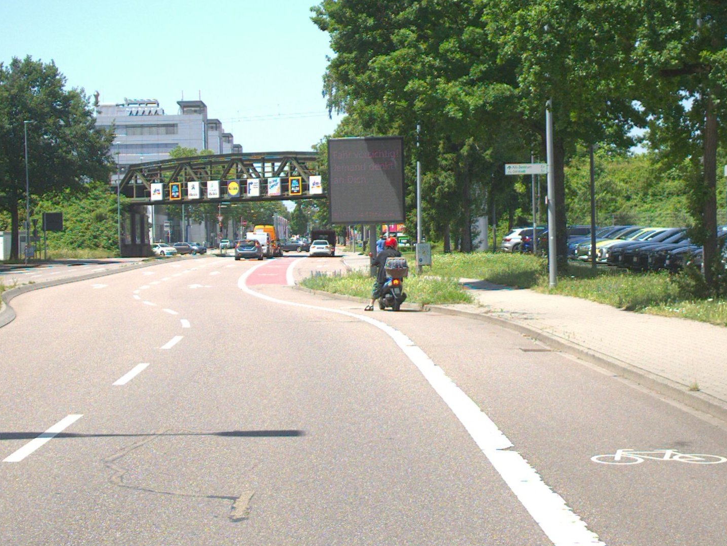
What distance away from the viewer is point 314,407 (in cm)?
1550

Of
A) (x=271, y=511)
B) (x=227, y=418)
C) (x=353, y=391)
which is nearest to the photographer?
(x=271, y=511)

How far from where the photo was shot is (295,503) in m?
9.99

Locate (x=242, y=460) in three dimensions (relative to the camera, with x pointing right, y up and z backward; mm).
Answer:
(-827, -1270, -11860)

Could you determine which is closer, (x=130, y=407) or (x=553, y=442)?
(x=553, y=442)

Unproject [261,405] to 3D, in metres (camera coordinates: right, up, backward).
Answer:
(-0.93, -1.19, -15.70)

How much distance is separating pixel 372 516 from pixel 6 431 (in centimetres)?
501

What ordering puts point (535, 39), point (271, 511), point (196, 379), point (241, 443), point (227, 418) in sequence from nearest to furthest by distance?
point (271, 511), point (241, 443), point (227, 418), point (196, 379), point (535, 39)

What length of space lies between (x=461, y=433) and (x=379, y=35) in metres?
36.7

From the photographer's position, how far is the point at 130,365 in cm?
2030

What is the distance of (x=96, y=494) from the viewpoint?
33.8 ft

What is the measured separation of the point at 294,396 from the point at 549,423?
3.39 metres

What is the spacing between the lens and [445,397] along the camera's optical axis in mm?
16498

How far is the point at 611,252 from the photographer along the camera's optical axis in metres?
57.1

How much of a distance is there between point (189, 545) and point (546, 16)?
21880 millimetres

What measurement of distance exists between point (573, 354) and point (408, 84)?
2409 centimetres

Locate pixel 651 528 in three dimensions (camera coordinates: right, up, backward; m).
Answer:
(1.50, -1.32, -9.08)

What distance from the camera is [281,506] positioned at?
9872 millimetres

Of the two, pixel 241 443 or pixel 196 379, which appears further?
pixel 196 379

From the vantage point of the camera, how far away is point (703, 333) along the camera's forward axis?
23677 mm

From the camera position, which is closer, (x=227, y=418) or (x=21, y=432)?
(x=21, y=432)

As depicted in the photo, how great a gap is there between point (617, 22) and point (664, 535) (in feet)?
77.5

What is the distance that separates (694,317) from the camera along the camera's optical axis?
27.6 metres
